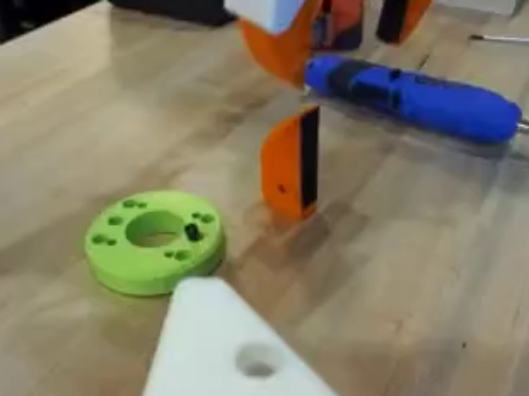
The breadth of the lime-green disc located at [152, 241] is about 88mm.
